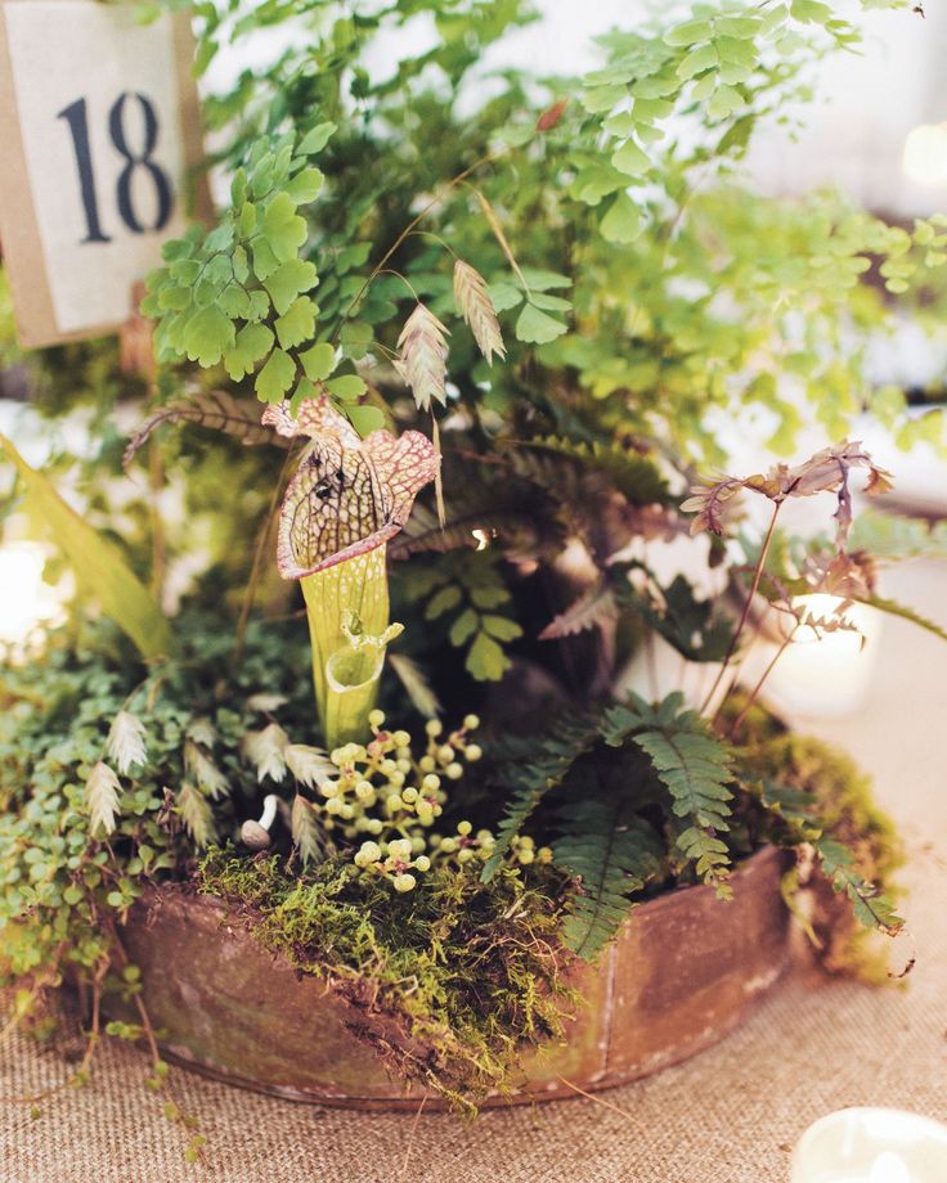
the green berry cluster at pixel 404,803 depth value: 22.8 inches.
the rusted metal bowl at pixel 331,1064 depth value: 22.3 inches.
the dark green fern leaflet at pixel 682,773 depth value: 21.8 inches.
